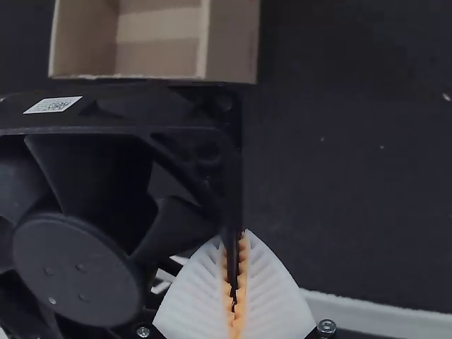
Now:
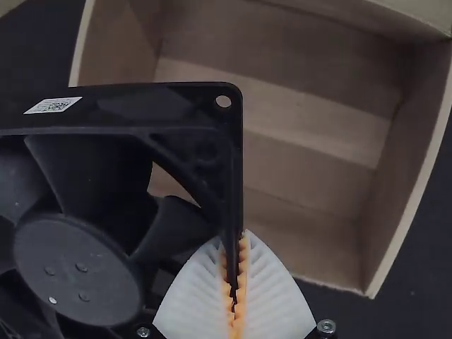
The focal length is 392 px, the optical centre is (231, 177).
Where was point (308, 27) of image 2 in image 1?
out of view
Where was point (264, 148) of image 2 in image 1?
[183, 47]
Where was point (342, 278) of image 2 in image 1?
[192, 78]
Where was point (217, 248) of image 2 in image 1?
moved
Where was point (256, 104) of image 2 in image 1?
[176, 22]
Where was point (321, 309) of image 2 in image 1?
[248, 168]
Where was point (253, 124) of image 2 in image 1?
[175, 34]
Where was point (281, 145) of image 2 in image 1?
[193, 42]
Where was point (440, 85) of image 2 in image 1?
out of view
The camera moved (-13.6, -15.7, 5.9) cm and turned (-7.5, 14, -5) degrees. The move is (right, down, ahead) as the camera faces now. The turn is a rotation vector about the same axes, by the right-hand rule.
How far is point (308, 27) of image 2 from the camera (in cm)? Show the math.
In image 1: out of view, so can't triangulate
Depth ~ 22.6 cm
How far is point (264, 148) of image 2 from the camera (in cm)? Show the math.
In image 1: (183, 47)
Lens distortion: too large to triangulate
Depth ~ 25.4 cm
